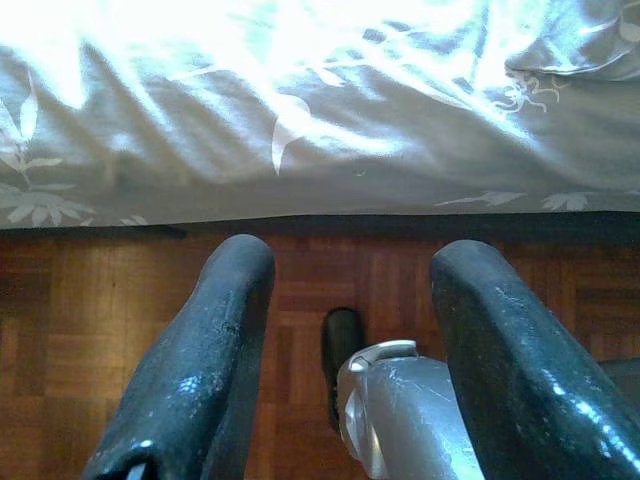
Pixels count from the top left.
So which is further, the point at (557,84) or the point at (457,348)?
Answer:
point at (557,84)
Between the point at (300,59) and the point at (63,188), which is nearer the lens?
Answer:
point at (300,59)
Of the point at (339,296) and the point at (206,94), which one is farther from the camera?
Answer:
point at (339,296)
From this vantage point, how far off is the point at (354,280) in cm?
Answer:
68.8
